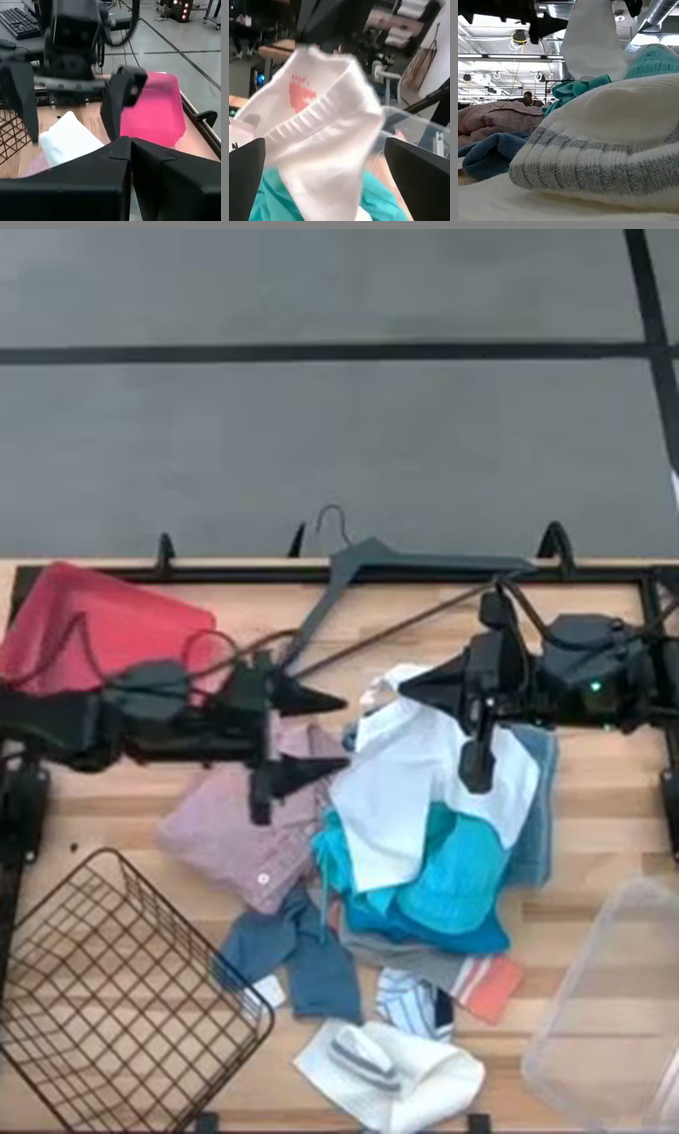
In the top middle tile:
Right now, the hanging white cloth at (321, 122) is 23 millimeters from the gripper tips.
